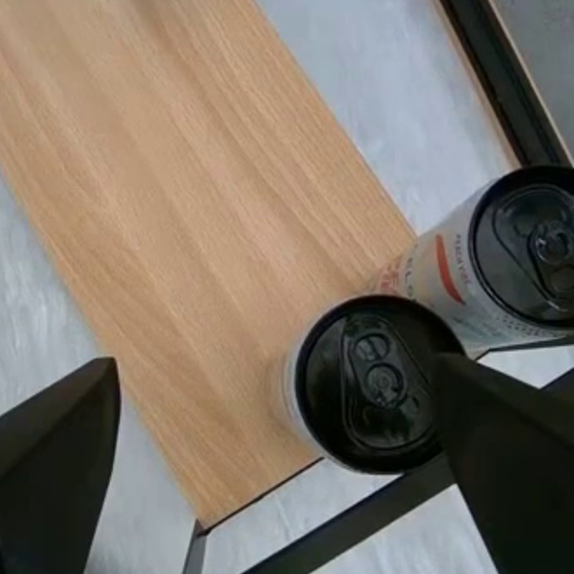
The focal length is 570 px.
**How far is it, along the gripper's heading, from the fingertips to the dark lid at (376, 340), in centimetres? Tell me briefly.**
6 centimeters or so.

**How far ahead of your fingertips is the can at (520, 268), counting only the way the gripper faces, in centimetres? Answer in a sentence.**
It's 7 centimeters.

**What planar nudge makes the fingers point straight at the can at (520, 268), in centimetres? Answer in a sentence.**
It needs 9 centimeters to the right and 0 centimeters up.

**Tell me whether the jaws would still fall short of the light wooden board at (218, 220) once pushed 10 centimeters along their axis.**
yes

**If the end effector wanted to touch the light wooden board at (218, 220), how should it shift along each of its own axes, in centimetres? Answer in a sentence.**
Using the gripper's own axes, the move from the fingertips to the light wooden board at (218, 220) is 1 centimeter to the left, 2 centimeters down and 24 centimeters forward.

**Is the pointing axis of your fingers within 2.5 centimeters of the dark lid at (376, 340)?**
no

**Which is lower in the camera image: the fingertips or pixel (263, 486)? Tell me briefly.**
In the camera image, pixel (263, 486) appears lower than the fingertips.

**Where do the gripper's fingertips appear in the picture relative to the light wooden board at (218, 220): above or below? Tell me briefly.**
The gripper's fingertips appear below the light wooden board at (218, 220) in the picture.

